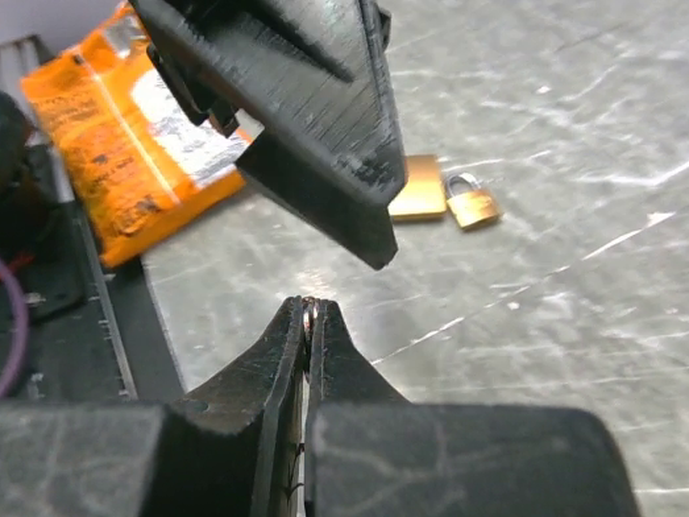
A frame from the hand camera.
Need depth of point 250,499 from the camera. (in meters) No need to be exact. 0.06
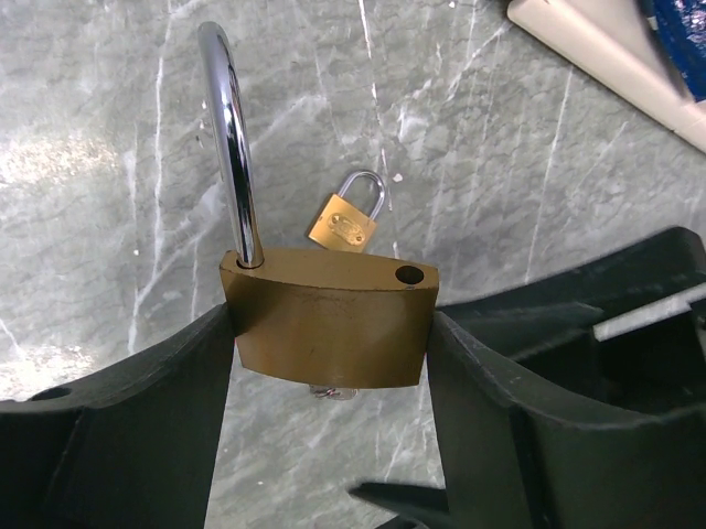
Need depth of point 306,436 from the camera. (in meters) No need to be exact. 0.29
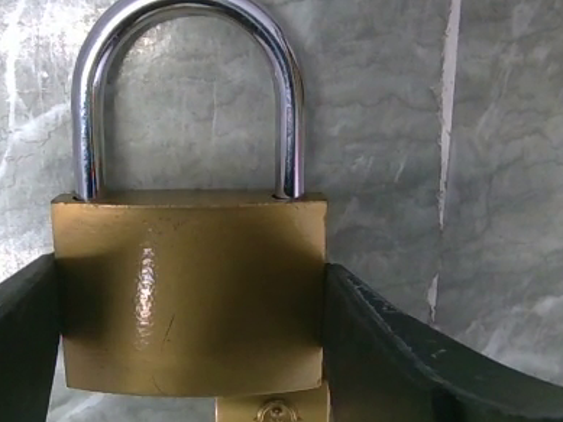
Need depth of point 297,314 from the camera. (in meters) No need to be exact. 0.14
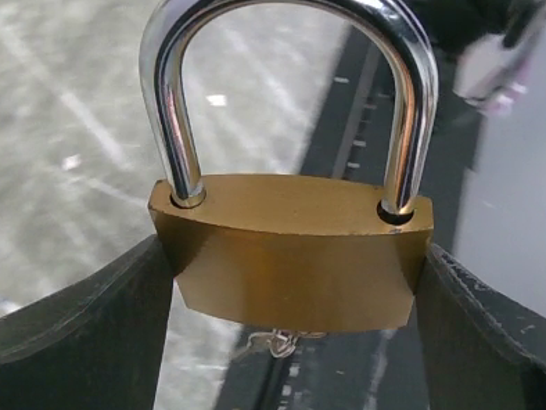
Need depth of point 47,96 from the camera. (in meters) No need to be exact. 0.33
